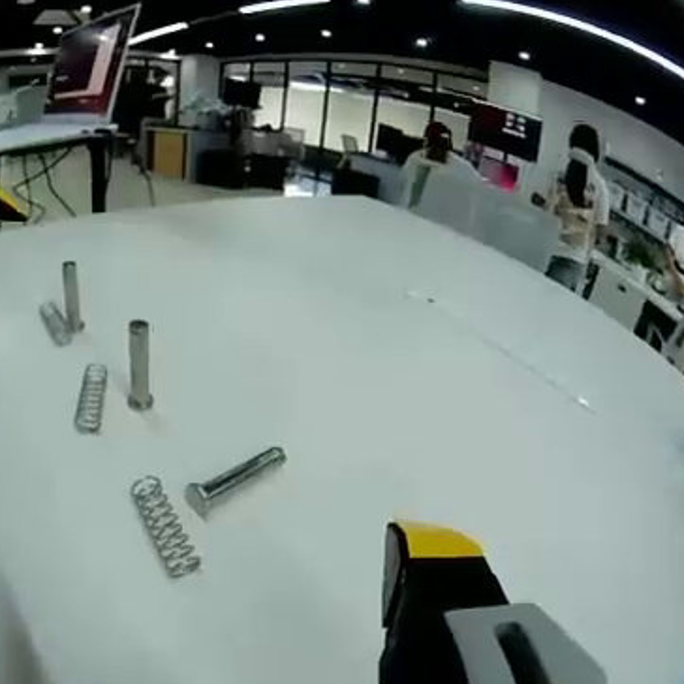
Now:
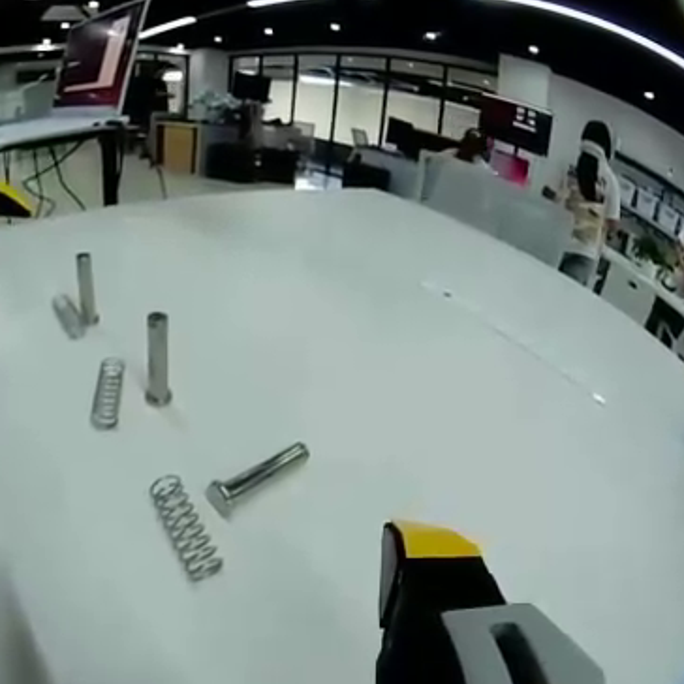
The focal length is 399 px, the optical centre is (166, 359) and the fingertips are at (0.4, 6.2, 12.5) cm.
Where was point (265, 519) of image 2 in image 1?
[242, 520]
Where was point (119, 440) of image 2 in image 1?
[102, 443]
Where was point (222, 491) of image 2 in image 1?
[200, 492]
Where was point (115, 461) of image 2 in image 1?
[99, 463]
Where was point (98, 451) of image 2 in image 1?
[83, 454]
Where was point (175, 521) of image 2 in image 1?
[155, 520]
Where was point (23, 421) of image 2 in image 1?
[10, 425]
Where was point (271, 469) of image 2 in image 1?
[248, 471]
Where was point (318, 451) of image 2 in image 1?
[295, 455]
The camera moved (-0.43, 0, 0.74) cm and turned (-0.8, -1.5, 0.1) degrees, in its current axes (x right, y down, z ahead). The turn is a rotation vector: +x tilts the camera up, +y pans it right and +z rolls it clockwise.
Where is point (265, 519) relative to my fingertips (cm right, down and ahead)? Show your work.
Same point in image 1: (242, 520)
Lens distortion: too large to triangulate
Estimated depth ≈ 17.4 cm
Right of the camera ≈ 4.7 cm
Down from the camera ≈ 7.6 cm
Offset = (right, down, depth) - fingertips = (4.7, 7.6, 17.4) - (0.4, 6.2, 12.5) = (4.3, 1.4, 4.9) cm
Is that point where the fingertips would close? no
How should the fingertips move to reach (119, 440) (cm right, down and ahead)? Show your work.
Same point in image 1: (102, 443)
Lens distortion: small
With the camera's turn undone = (102, 443) rotated by (0.8, 1.5, -0.1) degrees = (113, 437)
Shift in x = 113 - 119 = -6 px, too small to triangulate
Estimated depth ≈ 21.8 cm
Right of the camera = (x - centre x) × depth / focal length = (119 - 166) × 21.8 / 399 = -2.6 cm
Down from the camera = (y - centre y) × depth / focal length = (440 - 359) × 21.8 / 399 = 4.4 cm
Offset = (right, down, depth) - fingertips = (-2.6, 4.4, 21.8) - (0.4, 6.2, 12.5) = (-3.0, -1.8, 9.3) cm
Is that point where the fingertips would close? no
